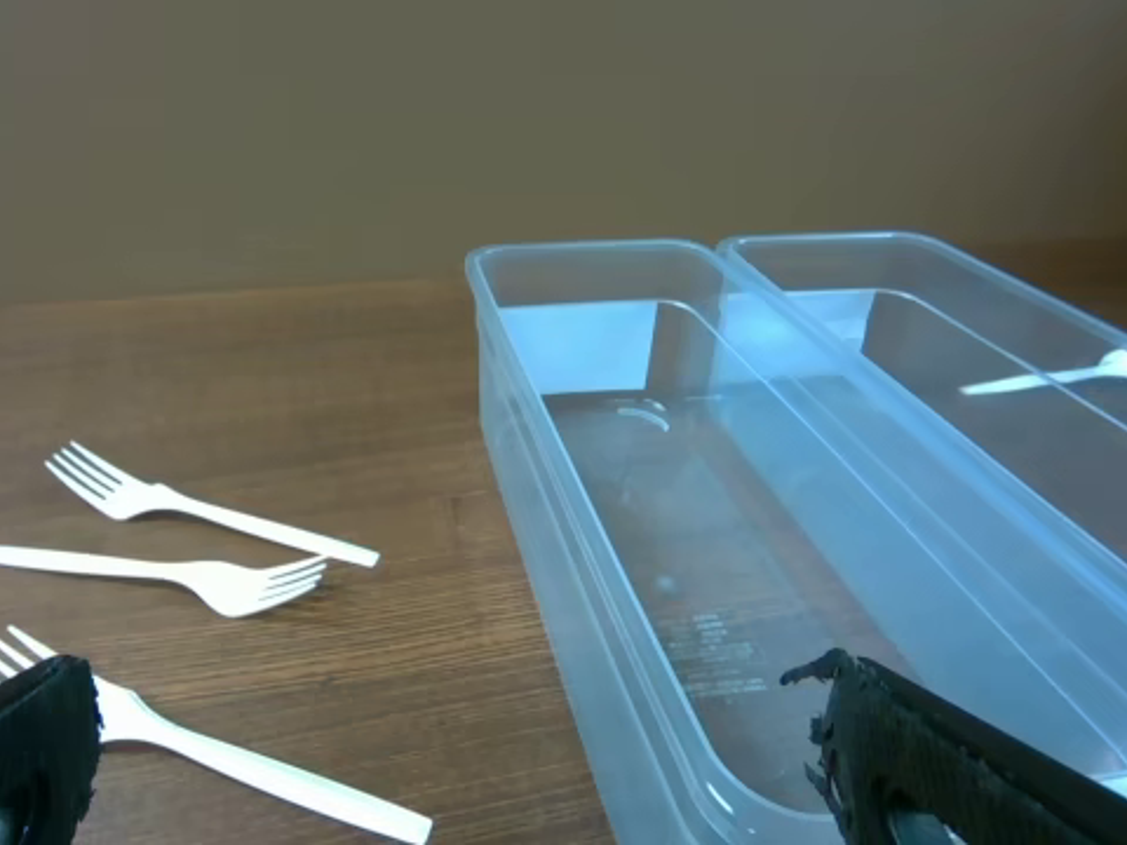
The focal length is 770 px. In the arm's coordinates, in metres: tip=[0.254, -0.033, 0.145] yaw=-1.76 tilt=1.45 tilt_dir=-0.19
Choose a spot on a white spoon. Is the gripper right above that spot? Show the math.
White spoon: pixel (1125, 364)
Where the gripper would land: below the image
Error right in the image: about 0.279 m
Error up in the image: about 0.219 m
Image right, in the arm's axes = (cos(yaw), sin(yaw)) = (cos(-1.76), sin(-1.76)) = (-0.188, -0.982)
Image up, in the arm's axes = (-sin(yaw), cos(yaw)) = (0.982, -0.188)
Move = error right * image right + error up * image up = 0.279 * (-0.188, -0.982) + 0.219 * (0.982, -0.188) = (0.163, -0.315) m
New position = tip + move = (0.254, -0.033) + (0.163, -0.315) = (0.417, -0.348) m
Length of the move = sqrt(0.163^2 + (-0.315)^2) = 0.355 m
Lined up (within 0.02 m)? 0.355 >= 0.02, so no
